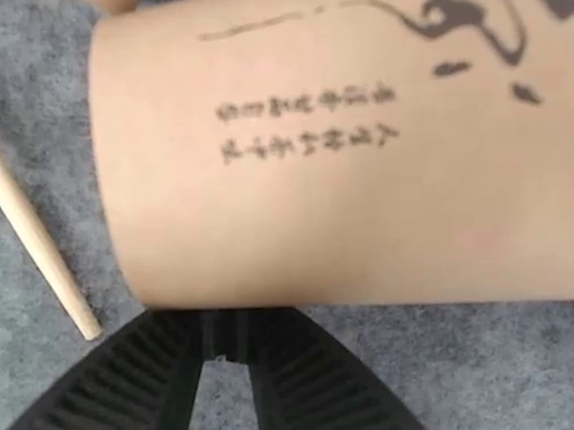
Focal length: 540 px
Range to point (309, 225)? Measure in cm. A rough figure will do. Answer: Around 8 centimetres.
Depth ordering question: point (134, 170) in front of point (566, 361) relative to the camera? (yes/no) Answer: Yes
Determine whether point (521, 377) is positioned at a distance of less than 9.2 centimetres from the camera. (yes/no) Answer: No
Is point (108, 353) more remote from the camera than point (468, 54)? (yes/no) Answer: Yes
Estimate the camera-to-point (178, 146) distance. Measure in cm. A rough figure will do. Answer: 8 centimetres from the camera.
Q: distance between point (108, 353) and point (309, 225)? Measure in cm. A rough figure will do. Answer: Roughly 5 centimetres.
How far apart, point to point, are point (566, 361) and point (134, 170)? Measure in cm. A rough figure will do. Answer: It's about 13 centimetres.
